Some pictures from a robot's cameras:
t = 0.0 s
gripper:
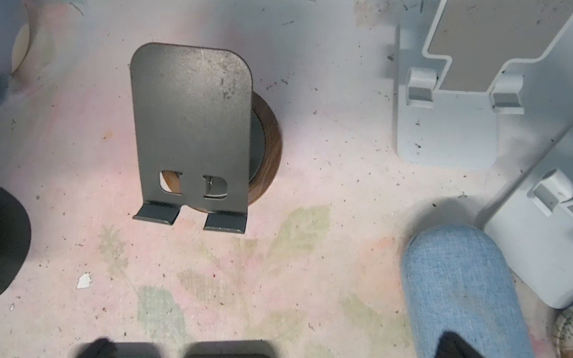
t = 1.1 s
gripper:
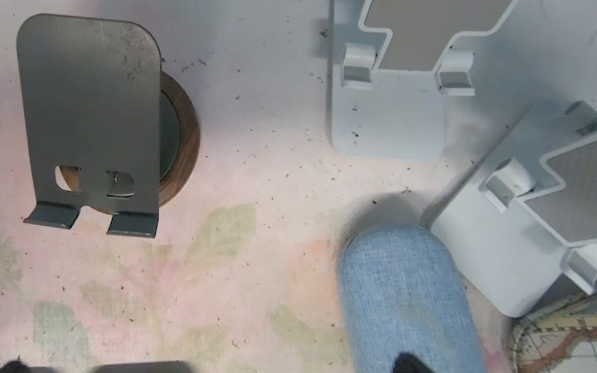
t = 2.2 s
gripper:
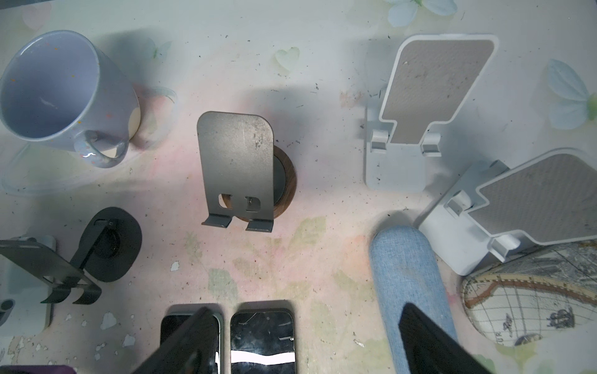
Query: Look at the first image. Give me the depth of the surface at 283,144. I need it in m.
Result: 0.268
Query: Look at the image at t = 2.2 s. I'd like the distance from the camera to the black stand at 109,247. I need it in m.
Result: 0.262
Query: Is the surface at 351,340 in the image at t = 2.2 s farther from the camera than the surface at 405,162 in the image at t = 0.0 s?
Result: no
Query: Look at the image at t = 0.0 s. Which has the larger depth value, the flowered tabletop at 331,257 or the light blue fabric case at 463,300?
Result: flowered tabletop
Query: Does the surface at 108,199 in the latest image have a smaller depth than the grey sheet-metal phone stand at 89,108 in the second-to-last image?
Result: no
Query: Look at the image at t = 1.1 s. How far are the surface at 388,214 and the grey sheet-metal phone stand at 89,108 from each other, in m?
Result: 0.184
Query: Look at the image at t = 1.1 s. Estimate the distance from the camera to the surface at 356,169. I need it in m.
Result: 0.267
